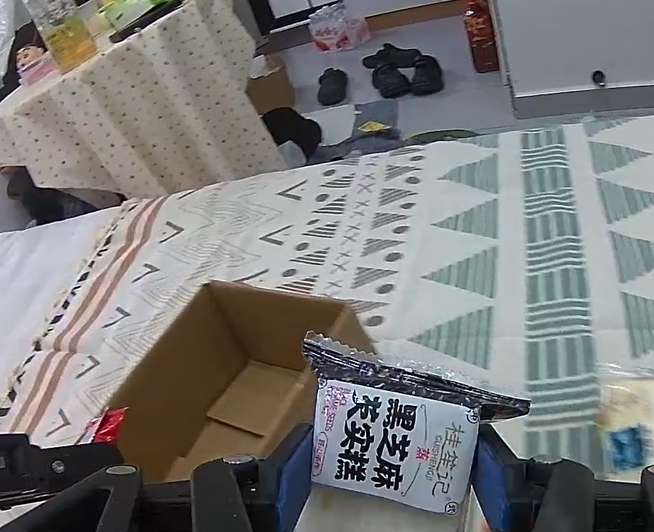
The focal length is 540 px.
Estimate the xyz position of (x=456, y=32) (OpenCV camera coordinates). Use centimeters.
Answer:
(55.3, -106.3, 221.1)

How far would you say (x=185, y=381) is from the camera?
428mm

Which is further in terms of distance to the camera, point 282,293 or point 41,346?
point 41,346

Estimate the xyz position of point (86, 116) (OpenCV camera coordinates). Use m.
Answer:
(-0.424, -0.263, 0.851)

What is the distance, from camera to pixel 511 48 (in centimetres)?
145.3

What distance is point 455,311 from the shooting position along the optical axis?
0.45 metres

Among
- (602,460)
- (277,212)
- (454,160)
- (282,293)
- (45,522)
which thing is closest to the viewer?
(45,522)

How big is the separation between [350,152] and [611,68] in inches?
33.57

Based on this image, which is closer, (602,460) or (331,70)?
(602,460)

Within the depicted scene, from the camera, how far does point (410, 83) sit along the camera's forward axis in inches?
72.88

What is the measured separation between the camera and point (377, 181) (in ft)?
2.15

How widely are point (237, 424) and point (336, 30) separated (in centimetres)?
236.8

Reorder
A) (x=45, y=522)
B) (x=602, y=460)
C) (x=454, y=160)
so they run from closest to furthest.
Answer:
(x=45, y=522)
(x=602, y=460)
(x=454, y=160)

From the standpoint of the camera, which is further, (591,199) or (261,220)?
(261,220)

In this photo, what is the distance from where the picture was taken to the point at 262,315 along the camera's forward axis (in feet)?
1.38

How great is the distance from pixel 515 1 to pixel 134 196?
3.801ft

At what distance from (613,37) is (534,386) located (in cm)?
137.9

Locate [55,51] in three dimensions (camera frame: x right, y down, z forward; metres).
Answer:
(-0.495, -0.387, 0.823)

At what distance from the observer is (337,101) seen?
202.5cm

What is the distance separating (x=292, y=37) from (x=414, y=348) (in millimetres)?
2905

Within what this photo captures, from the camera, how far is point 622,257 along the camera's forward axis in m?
0.42

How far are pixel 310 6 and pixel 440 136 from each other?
198.8 centimetres

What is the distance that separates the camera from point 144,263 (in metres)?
0.72
